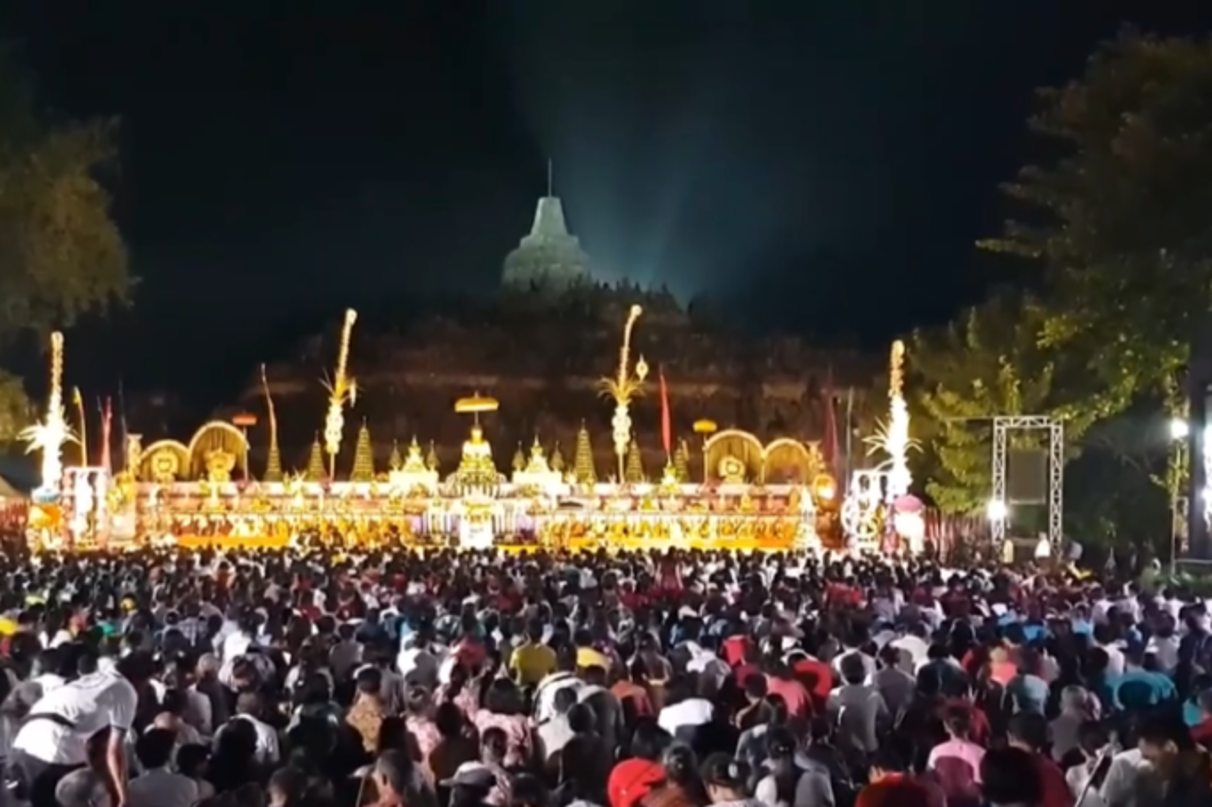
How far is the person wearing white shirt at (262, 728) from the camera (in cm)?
829.7
